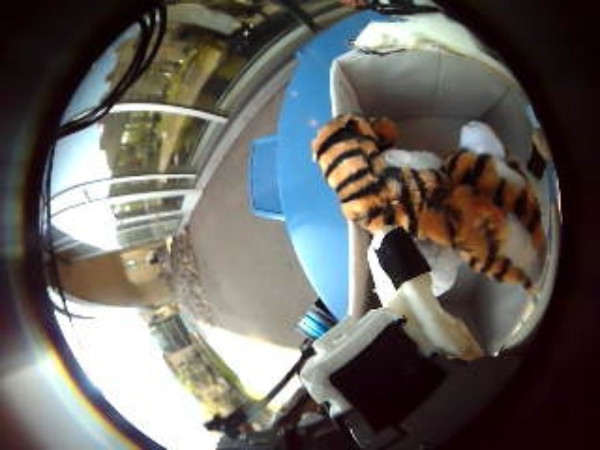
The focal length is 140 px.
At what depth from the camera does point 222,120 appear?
46.68 inches

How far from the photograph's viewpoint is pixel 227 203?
184.0cm

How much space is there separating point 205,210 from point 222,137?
1.537 m

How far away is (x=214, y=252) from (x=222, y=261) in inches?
11.32

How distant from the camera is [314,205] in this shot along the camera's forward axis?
0.960 feet

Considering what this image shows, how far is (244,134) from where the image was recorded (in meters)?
1.433

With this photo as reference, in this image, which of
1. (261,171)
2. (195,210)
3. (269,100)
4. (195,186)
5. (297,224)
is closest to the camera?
(297,224)

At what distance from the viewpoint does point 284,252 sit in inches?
55.83

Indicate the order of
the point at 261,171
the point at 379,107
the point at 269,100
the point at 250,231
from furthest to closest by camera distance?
the point at 250,231
the point at 269,100
the point at 261,171
the point at 379,107

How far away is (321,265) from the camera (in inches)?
12.08

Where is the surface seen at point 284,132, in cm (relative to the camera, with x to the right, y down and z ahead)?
(-3.8, -21.0, 29.9)

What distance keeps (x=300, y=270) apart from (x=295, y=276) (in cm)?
11.3

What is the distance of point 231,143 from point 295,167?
5.611ft

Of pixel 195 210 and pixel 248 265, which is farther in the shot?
pixel 195 210

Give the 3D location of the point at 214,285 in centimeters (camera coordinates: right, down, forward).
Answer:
(-204.2, 154.1, 289.0)

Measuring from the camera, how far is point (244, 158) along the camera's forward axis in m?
1.493

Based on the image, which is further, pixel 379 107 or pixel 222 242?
pixel 222 242

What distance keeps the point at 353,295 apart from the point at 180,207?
11.112 feet

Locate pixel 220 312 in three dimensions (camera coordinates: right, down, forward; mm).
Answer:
(-2217, 2519, 3183)

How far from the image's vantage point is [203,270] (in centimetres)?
314.3

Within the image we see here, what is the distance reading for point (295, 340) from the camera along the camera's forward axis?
164.6 centimetres

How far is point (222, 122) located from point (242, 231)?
1.352 meters

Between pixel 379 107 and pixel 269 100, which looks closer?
pixel 379 107
